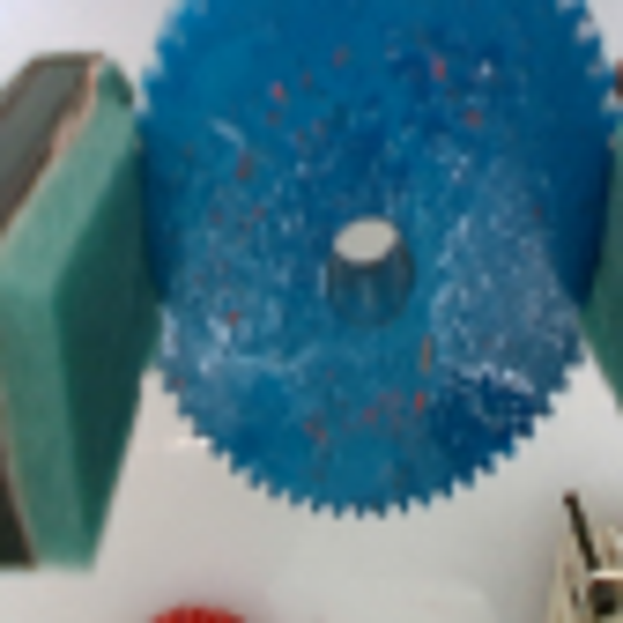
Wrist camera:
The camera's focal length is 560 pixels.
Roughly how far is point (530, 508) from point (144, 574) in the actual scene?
Estimated: 28.2 centimeters.
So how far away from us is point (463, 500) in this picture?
Roughly 36.3 centimeters from the viewpoint.
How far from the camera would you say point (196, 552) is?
The depth is 37.4 centimeters.
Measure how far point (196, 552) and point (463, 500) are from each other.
About 19.0 centimeters apart.
